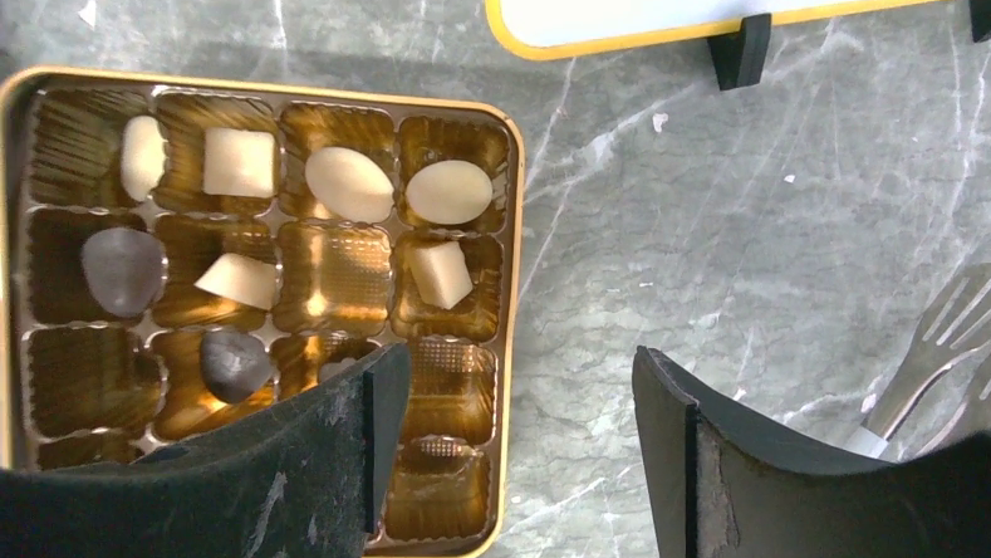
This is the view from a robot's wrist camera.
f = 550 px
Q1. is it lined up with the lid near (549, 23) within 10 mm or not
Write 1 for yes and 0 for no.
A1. 0

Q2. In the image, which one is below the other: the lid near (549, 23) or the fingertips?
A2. the fingertips

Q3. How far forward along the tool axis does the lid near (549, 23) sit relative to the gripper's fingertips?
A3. 14.8 cm

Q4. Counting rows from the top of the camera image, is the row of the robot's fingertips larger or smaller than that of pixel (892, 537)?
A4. smaller

